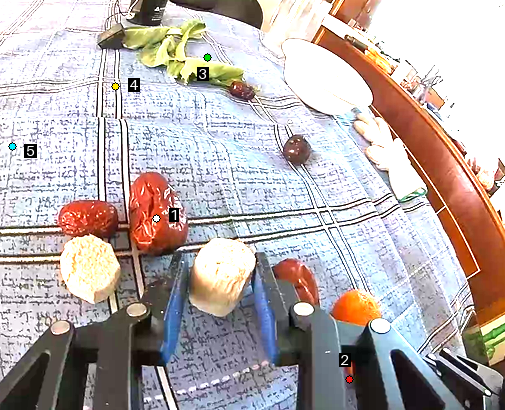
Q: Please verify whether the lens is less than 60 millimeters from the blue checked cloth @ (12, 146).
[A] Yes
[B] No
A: B
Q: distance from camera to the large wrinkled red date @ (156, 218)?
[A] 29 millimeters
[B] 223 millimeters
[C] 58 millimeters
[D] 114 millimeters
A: D
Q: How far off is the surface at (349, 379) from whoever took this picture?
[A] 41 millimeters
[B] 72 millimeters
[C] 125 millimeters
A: C
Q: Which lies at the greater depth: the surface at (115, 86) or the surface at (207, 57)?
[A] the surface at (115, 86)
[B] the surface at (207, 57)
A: B
